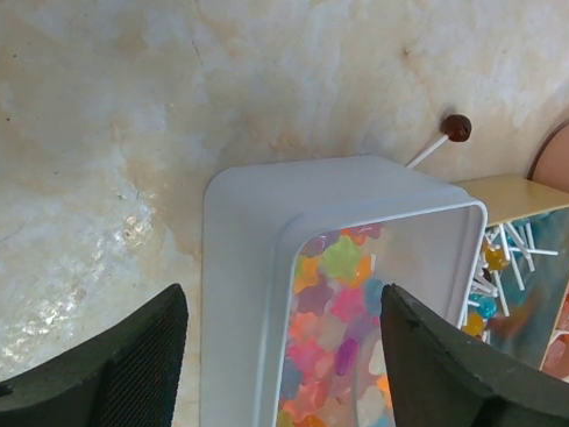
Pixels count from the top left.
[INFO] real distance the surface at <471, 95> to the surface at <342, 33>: 4 in
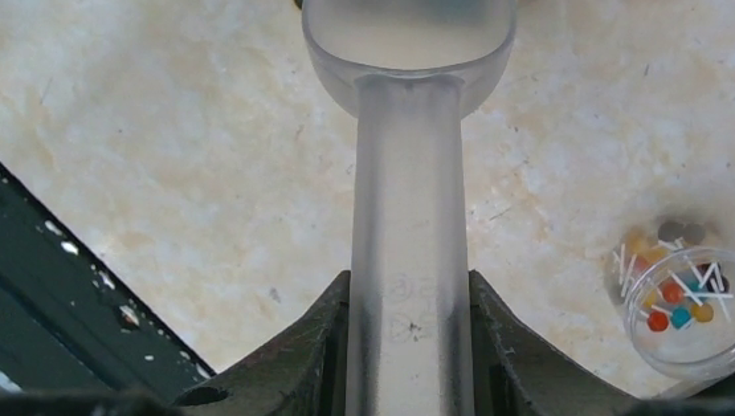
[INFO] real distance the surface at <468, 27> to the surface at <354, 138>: 9 in
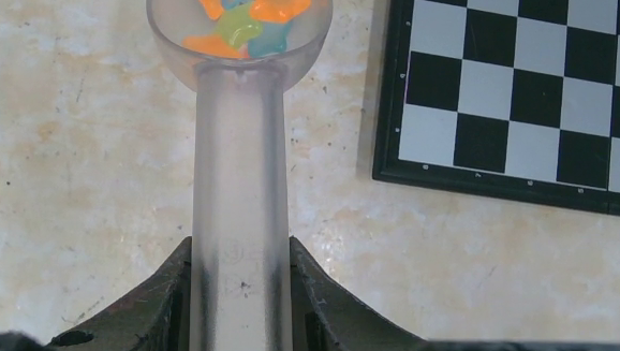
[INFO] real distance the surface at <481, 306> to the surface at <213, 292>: 10 in
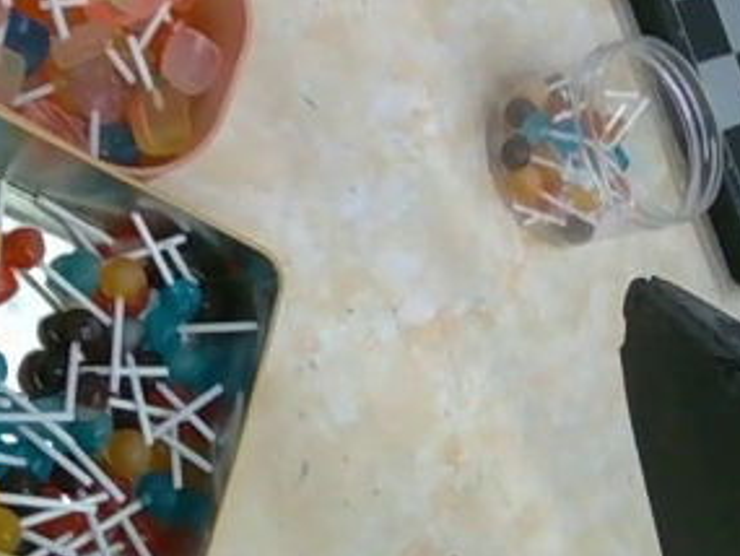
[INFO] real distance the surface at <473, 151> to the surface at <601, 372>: 5 in
